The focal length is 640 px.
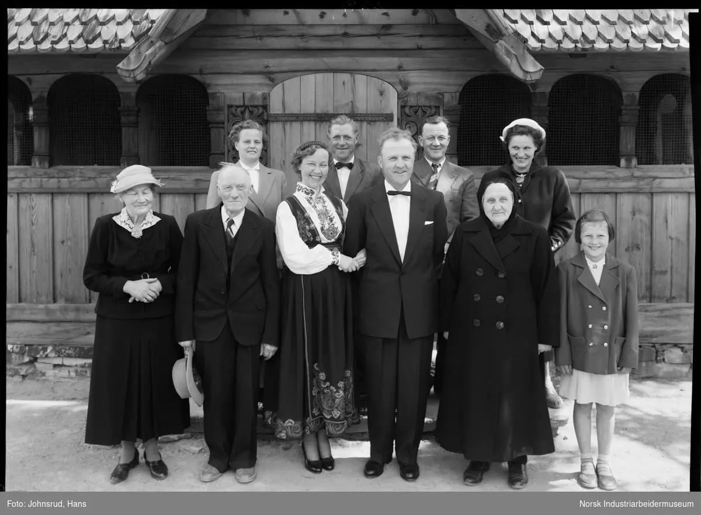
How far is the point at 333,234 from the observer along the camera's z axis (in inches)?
155

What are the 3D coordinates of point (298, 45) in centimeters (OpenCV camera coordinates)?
(-47, -190, 572)

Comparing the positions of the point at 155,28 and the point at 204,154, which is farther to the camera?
the point at 204,154

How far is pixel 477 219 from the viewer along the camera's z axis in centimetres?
381

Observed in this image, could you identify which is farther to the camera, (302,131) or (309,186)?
(302,131)

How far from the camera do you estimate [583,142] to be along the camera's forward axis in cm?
648

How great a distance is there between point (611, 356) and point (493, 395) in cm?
74

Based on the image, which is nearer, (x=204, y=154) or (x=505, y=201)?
(x=505, y=201)

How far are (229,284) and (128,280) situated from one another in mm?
583

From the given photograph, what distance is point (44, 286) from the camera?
20.2 ft

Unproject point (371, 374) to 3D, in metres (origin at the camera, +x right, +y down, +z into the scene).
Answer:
(0.13, 0.72, 3.94)

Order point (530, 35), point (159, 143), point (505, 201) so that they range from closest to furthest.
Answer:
point (505, 201)
point (530, 35)
point (159, 143)

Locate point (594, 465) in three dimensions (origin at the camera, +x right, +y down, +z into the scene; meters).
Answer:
(1.60, 1.36, 4.18)

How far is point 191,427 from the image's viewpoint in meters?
4.77

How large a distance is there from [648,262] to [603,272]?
2643 millimetres

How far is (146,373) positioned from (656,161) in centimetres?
538

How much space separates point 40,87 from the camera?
5.94m

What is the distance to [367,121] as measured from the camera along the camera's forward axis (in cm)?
564

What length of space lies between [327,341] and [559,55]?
3644 mm

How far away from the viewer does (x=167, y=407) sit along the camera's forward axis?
12.9 ft

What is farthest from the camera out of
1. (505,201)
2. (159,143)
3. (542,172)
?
(159,143)

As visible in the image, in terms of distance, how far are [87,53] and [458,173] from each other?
3.38 metres

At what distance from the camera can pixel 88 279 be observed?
3.79 metres
